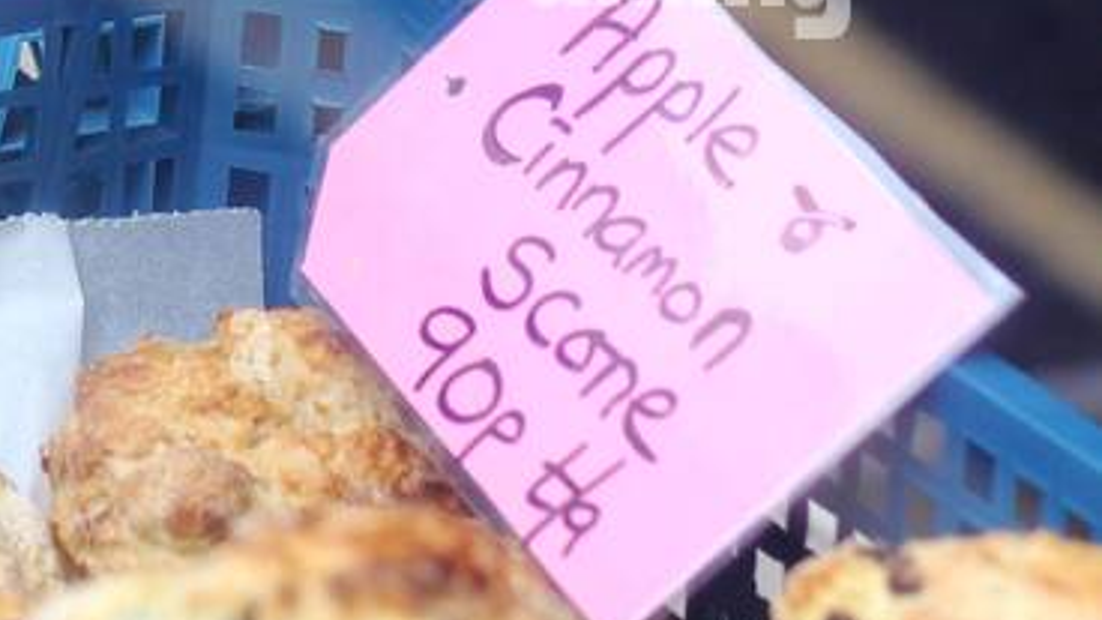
1. Estimate the distance between the camera and the pink price card. Give it in mm.
Maybe 1099 mm.
2. What is the distance between the point at x=130, y=154 and the point at x=543, y=136, measured point to point (mm)?
~96 mm
3. Work out how far the point at x=543, y=136 is from the camera's viewpoint. Give it in mm.
It's about 1117 mm away.
4. Along the viewing direction, how far away is the point at x=130, y=154 (mm)?
It's about 1196 mm away.
